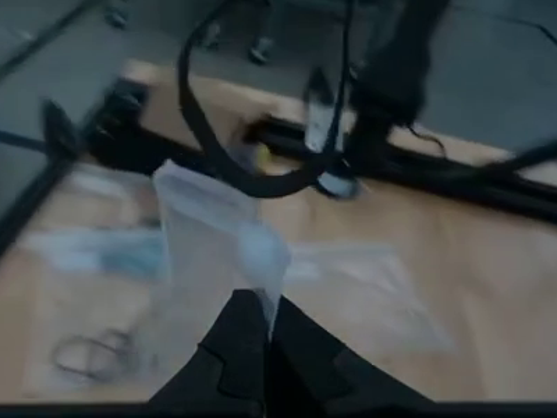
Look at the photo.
Estimate the distance between the camera and the tabletop seen at [495, 310]. Measure in centimetres. No need to be exact. Leave out the unit.

52

Roughly how far is the tabletop seen at [495, 310] from point [511, 290] in the actual scene? Measure in centimetres. No need to be exact. Leave out the unit.

5

Measure the straight-line distance from point [291, 225] to point [534, 22]. Measure in centimetres. No need to be exact. Leave out the unit.

503

Of point [511, 290] and point [18, 21], is the latter farther from the camera? Reply YES or NO.

YES

